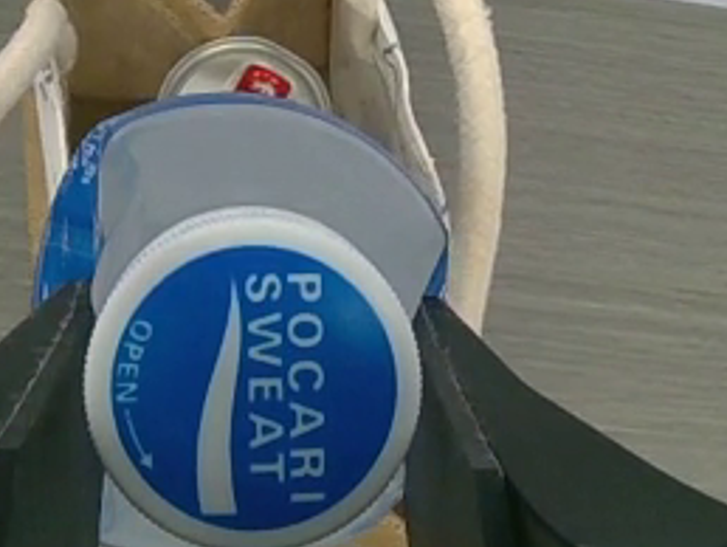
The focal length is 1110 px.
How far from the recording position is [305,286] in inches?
4.13

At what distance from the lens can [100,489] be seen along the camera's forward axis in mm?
116

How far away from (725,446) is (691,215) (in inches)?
3.81

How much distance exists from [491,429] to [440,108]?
1.268 ft

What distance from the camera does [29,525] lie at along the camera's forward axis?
85 mm

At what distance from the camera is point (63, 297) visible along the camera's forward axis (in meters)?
0.131

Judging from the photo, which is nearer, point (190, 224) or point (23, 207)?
point (190, 224)

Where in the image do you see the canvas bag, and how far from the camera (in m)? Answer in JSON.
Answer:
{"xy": [153, 4], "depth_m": 0.345}

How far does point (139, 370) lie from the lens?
0.345 ft

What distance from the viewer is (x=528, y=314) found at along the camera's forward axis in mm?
460

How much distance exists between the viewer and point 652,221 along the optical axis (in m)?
0.479

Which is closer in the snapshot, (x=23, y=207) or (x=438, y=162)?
(x=23, y=207)

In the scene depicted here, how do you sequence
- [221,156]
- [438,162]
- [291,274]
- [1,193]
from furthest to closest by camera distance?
[438,162] → [1,193] → [221,156] → [291,274]

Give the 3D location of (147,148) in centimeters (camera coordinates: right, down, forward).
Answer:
(-2.7, -1.6, 13.6)

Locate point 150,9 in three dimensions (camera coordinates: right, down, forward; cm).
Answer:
(-6.9, -8.6, 34.9)

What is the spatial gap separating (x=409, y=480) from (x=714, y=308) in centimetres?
38.4

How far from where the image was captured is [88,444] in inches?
4.30

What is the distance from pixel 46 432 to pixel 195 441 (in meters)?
0.016

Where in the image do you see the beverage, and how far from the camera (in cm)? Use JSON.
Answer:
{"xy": [252, 384], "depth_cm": 10.5}
